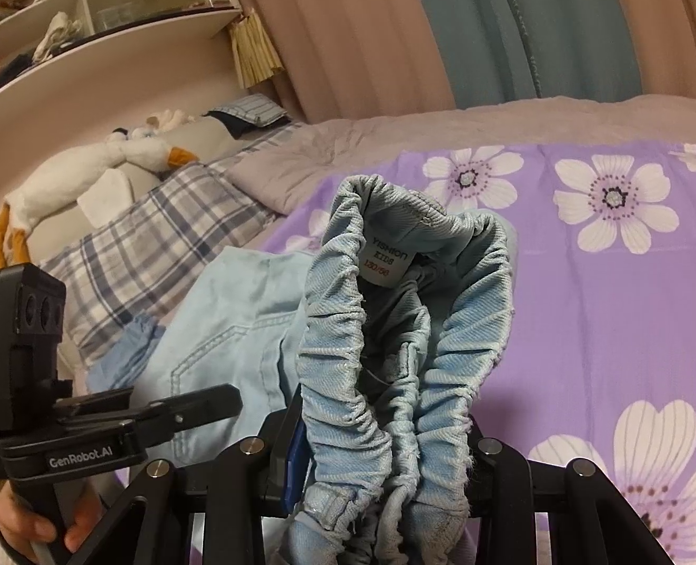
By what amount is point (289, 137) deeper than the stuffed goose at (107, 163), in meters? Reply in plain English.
From the camera, point (289, 137) is more distant than the stuffed goose at (107, 163) by 0.288 m.
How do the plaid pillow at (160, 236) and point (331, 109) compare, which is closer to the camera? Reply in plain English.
Of the two, the plaid pillow at (160, 236) and point (331, 109), the one nearest the camera is the plaid pillow at (160, 236).
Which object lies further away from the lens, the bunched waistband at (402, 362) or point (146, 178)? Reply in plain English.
As for the bunched waistband at (402, 362) and point (146, 178), the farther away is point (146, 178).
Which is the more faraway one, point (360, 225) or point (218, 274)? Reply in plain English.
Given point (360, 225) and point (218, 274), the farther one from the lens is point (218, 274).
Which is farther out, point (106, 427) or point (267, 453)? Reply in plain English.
Checking point (106, 427) against point (267, 453), the farther from the camera turns out to be point (106, 427).
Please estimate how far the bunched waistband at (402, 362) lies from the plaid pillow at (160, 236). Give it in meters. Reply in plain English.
The bunched waistband at (402, 362) and the plaid pillow at (160, 236) are 0.895 m apart.
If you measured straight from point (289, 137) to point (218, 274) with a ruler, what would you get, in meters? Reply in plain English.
Taking depth into account, point (289, 137) and point (218, 274) are 1.095 m apart.
